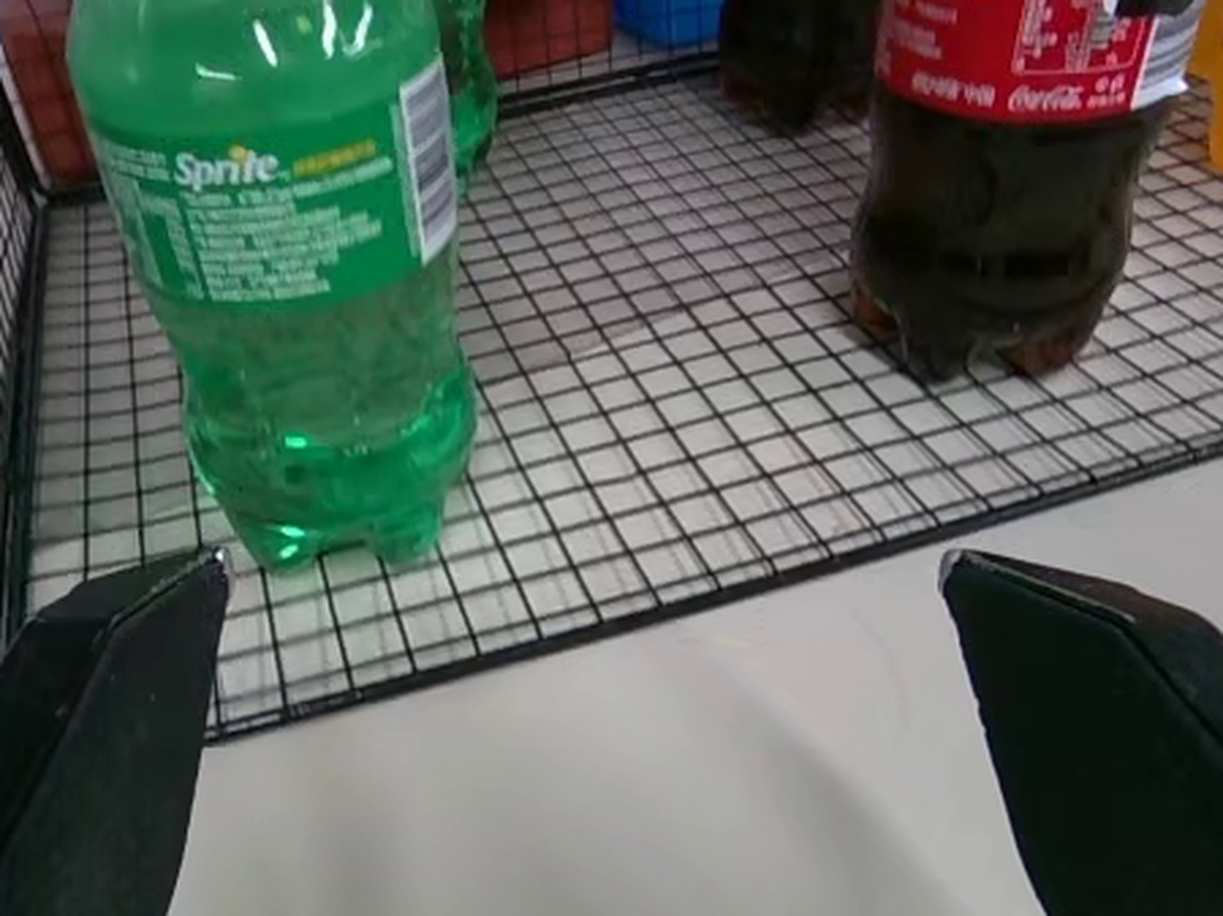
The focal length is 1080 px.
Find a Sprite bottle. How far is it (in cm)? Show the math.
Position in the image: (286, 218)
Edge pixels: (122, 237), (457, 198)
Apparent span = sqrt((457 - 122)^2 + (237 - 198)^2) = 337 px
True span: about 5.8 cm
Distance = focal length * true span / apparent span = 1080 * 5.8 / 337 = 18.6 cm
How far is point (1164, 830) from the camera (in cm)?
7.1
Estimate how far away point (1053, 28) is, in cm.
19.8
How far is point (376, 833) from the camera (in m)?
0.188
